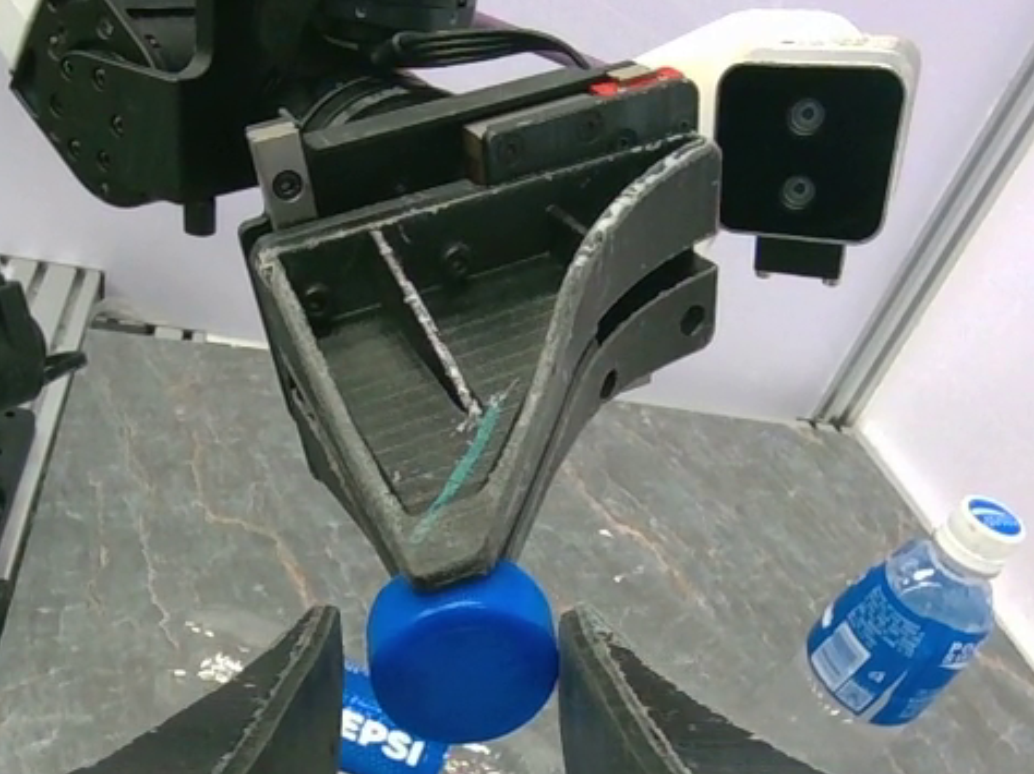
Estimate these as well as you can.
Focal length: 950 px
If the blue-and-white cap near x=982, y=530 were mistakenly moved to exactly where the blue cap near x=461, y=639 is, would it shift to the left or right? left
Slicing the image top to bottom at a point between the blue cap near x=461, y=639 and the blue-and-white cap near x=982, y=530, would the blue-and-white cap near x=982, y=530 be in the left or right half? right
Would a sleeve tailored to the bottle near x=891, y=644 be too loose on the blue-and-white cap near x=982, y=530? yes
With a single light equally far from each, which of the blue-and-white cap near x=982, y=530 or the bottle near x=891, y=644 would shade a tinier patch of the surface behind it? the blue-and-white cap
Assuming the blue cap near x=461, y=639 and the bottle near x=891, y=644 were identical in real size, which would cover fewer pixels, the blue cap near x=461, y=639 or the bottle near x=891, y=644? the bottle
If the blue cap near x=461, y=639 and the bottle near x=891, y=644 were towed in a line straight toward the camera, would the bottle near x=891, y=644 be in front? no
